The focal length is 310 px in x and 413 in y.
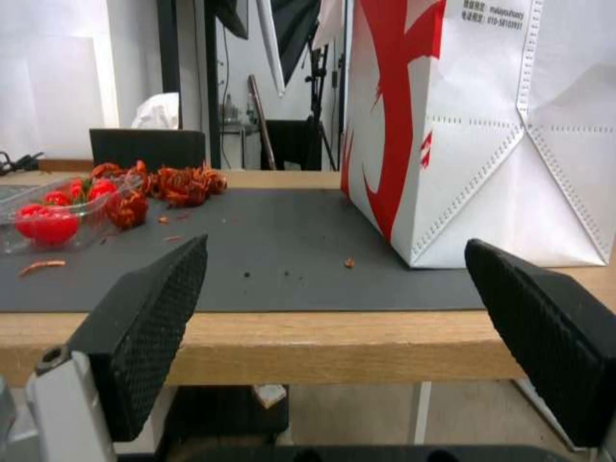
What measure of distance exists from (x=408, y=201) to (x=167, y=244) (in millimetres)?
239

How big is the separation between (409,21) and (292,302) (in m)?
0.197

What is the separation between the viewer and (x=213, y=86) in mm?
1301

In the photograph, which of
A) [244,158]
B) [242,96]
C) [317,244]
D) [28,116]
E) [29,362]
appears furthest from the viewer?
[242,96]

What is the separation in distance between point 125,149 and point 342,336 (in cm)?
70.0

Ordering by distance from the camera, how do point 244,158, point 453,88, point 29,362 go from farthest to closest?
point 244,158 > point 453,88 > point 29,362

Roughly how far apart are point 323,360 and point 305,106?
2.856 metres

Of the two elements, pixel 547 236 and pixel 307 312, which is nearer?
pixel 307 312

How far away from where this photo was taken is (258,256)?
0.292 m

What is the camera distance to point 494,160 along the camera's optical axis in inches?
10.02

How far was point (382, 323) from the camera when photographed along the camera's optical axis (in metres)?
0.200

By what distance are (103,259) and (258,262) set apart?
0.145 metres

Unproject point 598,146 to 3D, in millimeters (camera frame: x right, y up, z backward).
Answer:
(236, 52, -251)

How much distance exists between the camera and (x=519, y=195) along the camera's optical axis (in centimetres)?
26.3

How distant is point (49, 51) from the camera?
71.0cm

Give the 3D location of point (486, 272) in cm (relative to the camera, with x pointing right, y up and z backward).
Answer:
(6.1, -1.0, -10.6)

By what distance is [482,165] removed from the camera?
0.254 m

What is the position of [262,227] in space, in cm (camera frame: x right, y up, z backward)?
(-5.5, 0.4, -37.4)

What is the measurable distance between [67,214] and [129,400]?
0.963ft

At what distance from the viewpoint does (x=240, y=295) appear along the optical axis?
0.227 meters

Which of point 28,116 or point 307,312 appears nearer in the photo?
point 307,312

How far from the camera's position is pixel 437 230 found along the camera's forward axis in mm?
260
